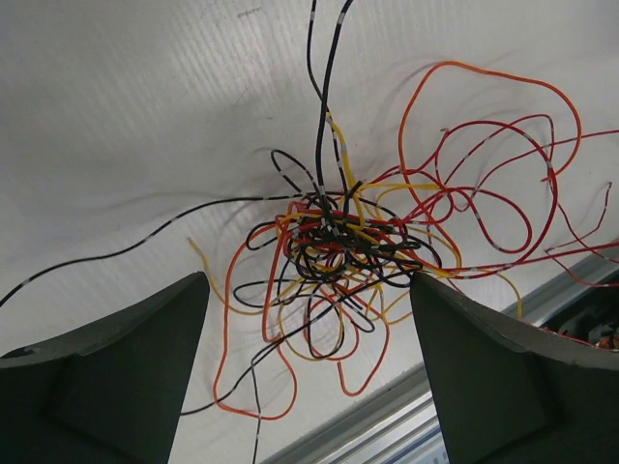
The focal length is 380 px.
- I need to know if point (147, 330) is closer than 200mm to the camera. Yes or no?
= yes
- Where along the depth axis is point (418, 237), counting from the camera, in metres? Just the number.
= 0.245
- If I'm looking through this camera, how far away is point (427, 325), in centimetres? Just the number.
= 12.9
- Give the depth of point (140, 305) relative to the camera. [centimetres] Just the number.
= 10.7
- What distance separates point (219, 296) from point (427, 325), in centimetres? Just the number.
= 12.0
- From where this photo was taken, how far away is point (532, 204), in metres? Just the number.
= 0.274
